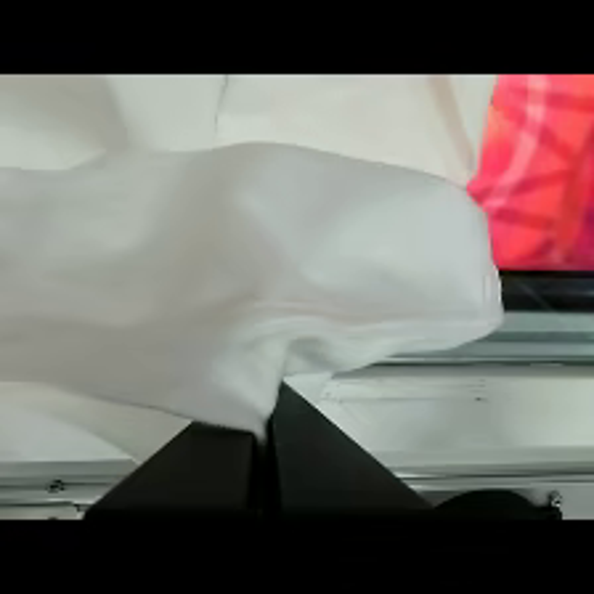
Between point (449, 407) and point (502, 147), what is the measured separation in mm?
171

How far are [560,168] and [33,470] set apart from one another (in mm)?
362

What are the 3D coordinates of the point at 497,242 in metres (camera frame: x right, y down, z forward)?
(0.138, -0.050, 0.351)

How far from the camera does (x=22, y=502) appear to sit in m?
0.397

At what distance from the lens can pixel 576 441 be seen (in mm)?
432

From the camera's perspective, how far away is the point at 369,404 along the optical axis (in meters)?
0.400

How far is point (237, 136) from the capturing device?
1.012 feet

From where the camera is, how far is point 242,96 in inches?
11.85

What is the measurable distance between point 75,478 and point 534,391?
309 mm

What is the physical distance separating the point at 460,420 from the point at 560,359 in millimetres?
75

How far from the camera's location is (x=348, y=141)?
31.7cm

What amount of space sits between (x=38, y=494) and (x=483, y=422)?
301 millimetres

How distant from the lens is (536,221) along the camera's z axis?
348 millimetres

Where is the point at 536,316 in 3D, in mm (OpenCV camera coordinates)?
(175, -8, 381)

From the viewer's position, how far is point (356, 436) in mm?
409

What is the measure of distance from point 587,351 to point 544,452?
0.082 meters

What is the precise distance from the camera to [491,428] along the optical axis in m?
0.419

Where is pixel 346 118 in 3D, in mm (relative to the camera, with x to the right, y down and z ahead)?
(45, -108, 310)
